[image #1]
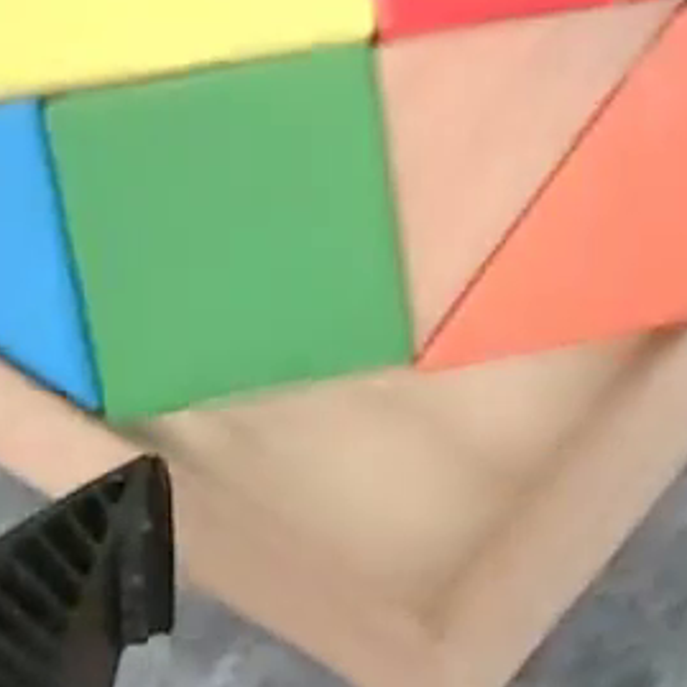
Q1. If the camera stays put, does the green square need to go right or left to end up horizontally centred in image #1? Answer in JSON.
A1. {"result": "right"}

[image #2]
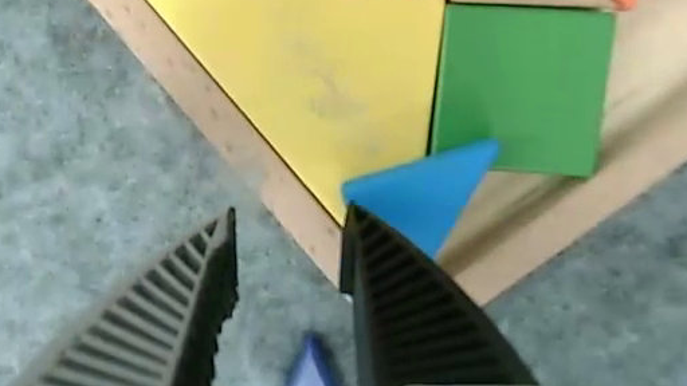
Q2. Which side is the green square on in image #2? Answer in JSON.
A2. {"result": "right"}

